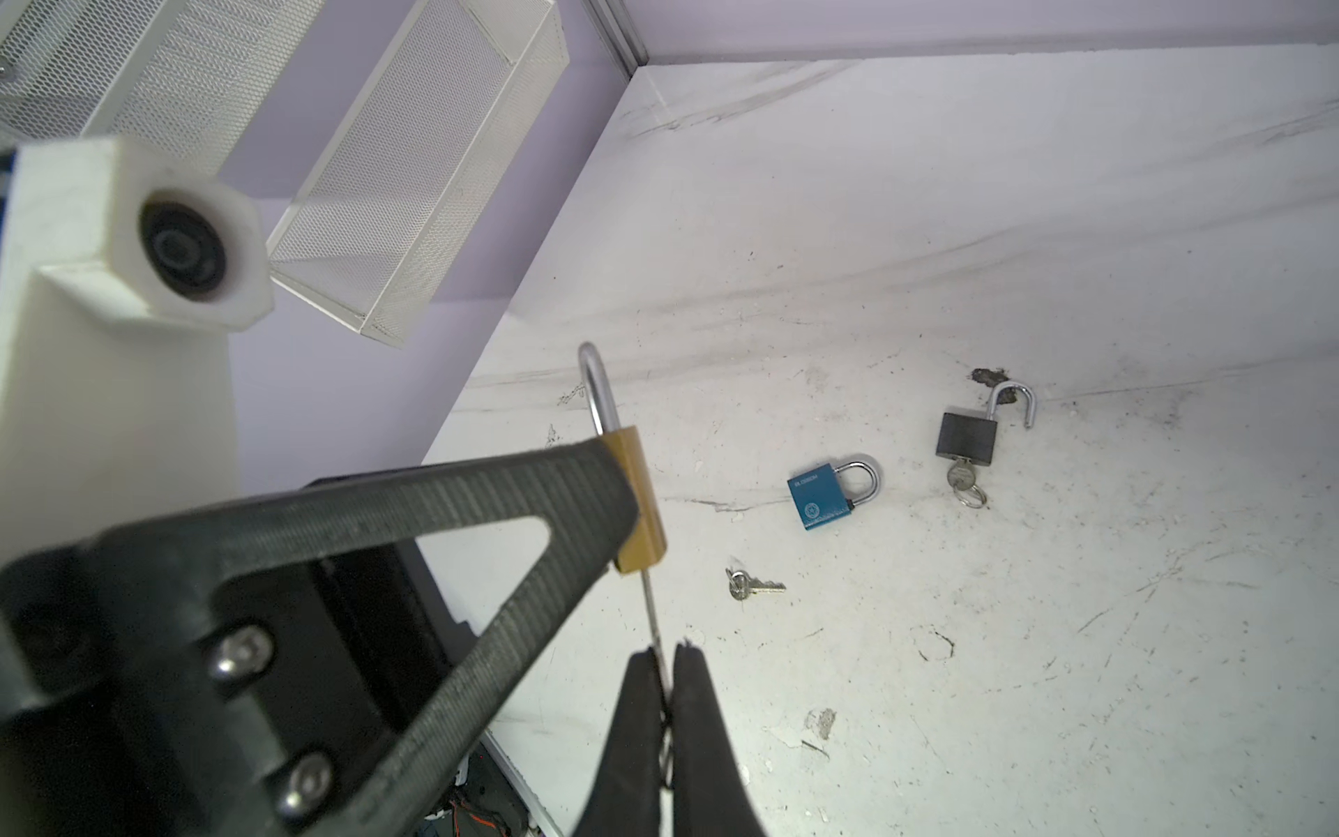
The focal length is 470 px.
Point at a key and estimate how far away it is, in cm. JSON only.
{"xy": [746, 585], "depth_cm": 36.3}
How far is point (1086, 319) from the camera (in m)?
0.32
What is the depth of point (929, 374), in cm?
35.1
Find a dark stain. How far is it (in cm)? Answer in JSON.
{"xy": [987, 376], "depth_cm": 33.3}
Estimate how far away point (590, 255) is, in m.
0.57
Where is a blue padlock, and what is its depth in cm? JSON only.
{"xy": [825, 503], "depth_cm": 34.3}
